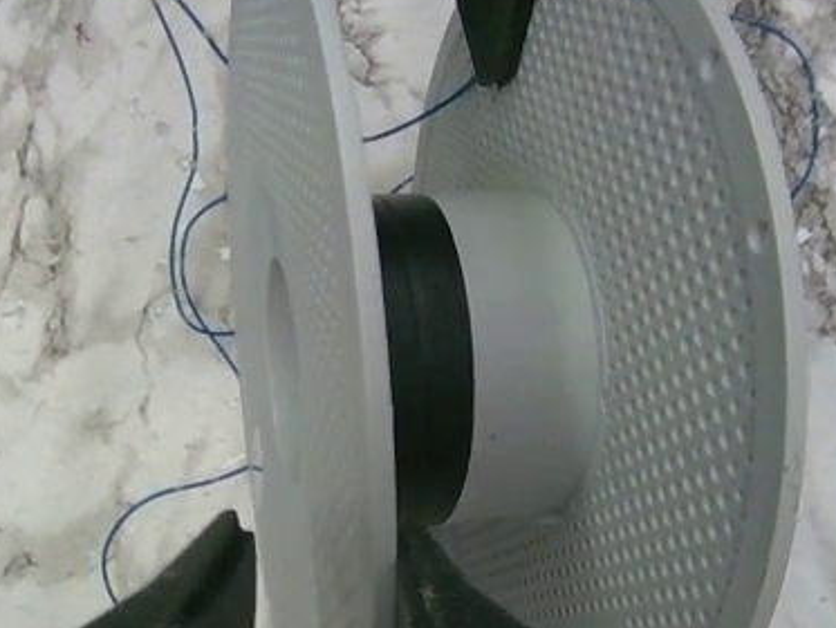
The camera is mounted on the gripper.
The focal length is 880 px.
forward TCP travel left to the white perforated spool seen at (630, 122) (centimeters) = 7.3
the white perforated spool seen at (630, 122) lateral offset from jaws (centimeters; use signs: + is left) = -6.0
